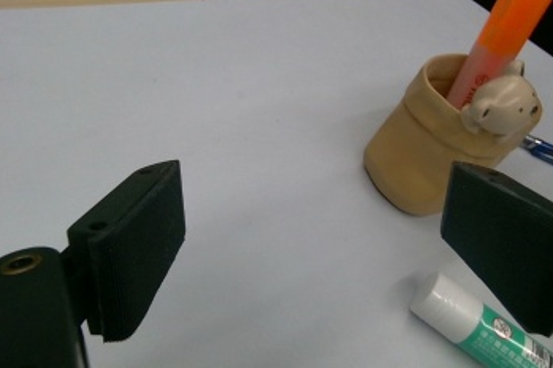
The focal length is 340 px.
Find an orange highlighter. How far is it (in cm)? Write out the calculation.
Position in the image: (522, 5)
Opposite edges: (481, 31), (516, 53)
Size in the image = sqrt((516 - 481)**2 + (53 - 31)**2) = 41 px
True size ~ 2.3 cm
Depth = focal length * true size / size in the image = 340 * 2.3 / 41 = 19.1 cm
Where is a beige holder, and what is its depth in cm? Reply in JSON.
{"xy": [423, 138], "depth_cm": 19.1}
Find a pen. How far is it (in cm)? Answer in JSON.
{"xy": [547, 151], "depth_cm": 29.2}
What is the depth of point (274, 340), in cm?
16.1
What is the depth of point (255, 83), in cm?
27.5
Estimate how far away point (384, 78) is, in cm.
32.1
